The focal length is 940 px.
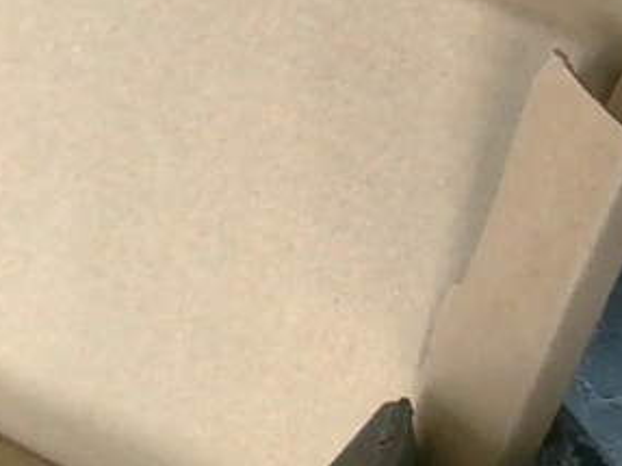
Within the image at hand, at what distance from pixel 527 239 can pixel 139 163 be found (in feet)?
0.258

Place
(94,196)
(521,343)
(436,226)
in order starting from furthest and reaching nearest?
(94,196)
(436,226)
(521,343)

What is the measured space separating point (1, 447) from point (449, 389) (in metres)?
0.116

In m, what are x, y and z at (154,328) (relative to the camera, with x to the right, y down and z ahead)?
(-0.028, 0.018, 0.183)

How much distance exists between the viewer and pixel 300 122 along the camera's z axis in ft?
0.505

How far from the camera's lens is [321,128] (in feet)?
0.499

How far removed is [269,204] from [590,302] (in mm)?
67

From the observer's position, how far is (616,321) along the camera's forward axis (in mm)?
151

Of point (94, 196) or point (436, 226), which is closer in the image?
point (436, 226)

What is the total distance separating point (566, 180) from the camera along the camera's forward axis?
0.111 m

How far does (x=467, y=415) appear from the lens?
12.9 cm

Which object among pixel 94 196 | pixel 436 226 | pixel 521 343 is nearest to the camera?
pixel 521 343

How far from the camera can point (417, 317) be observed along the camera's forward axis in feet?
0.503

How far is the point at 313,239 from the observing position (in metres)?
0.159

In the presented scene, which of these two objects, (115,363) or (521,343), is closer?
(521,343)

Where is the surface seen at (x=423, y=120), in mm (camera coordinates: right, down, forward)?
(17, -17, 142)

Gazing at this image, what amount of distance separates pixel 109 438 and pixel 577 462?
116mm

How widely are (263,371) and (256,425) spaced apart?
12mm

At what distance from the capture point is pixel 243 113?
159 millimetres

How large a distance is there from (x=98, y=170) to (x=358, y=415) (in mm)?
64

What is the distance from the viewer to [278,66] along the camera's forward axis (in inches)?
6.02

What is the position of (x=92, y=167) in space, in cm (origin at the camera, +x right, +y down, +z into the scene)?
(-3.8, -1.1, 17.8)
